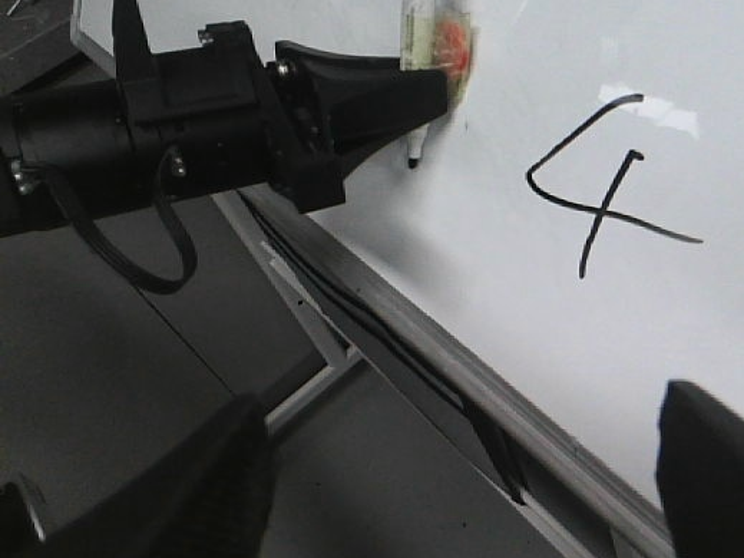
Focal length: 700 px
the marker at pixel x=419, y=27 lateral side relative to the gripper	Left
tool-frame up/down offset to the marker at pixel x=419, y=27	5.2 cm up
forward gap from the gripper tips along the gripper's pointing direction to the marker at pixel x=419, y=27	24.5 cm
